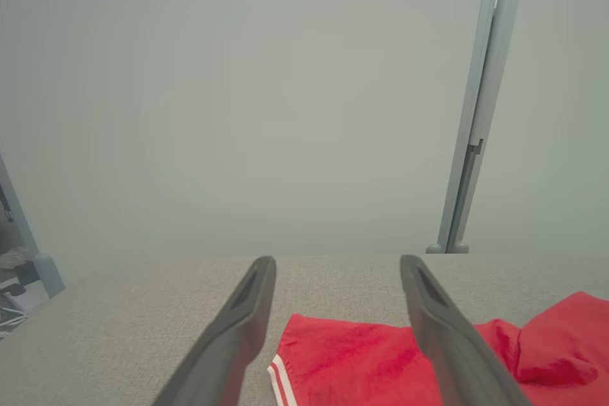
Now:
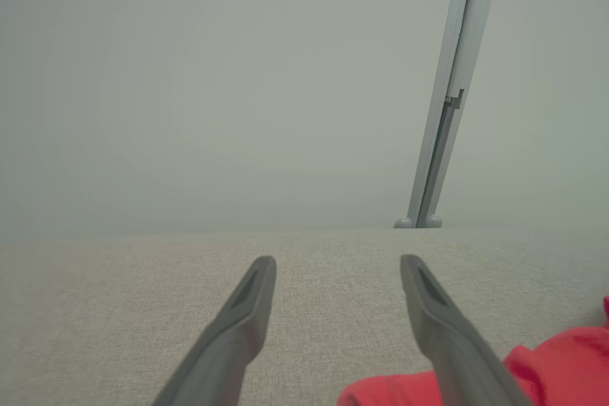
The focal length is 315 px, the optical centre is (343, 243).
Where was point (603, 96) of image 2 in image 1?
out of view
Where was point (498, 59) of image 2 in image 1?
[511, 114]
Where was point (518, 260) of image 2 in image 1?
[513, 278]
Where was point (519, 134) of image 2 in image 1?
[535, 173]
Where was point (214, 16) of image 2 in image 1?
[289, 98]
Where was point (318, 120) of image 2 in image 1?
[363, 168]
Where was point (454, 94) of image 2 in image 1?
[475, 143]
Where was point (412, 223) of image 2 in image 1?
[442, 249]
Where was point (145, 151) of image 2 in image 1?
[234, 194]
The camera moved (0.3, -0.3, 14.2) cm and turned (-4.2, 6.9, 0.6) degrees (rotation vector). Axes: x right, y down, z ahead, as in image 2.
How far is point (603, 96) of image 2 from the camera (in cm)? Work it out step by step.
In image 1: out of view, so can't triangulate
Estimated depth ≈ 63.6 cm
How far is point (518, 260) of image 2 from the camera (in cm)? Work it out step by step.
In image 1: (513, 278)
Lens distortion: small
With the camera's turn undone = (513, 278) rotated by (4.2, -6.9, -0.6) degrees = (466, 252)
Disparity in x = 466 - 518 = -52 px
Pixels from centre = 466 - 343 = 123 px
Depth = (focal length × move right - pixels from centre × move ahead) / disparity = (315 × 0.3 - 123 × 14.2) / (-52) = (94.5 - 1746.6) / (-52) = -1652.1 / (-52) = 31.8 cm
